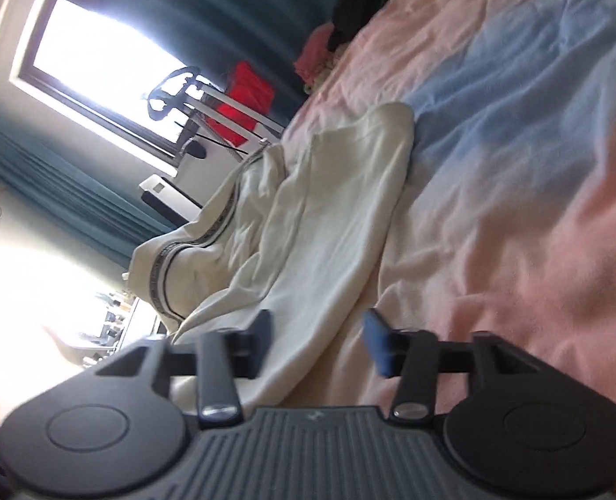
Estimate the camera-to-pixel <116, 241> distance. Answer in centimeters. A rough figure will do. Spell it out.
two hundred six centimetres
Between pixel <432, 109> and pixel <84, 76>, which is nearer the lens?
pixel <432, 109>
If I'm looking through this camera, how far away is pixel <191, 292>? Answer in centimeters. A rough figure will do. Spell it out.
forty-four centimetres
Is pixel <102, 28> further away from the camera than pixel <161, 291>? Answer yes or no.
yes
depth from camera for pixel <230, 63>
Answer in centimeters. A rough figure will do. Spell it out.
one hundred forty-four centimetres
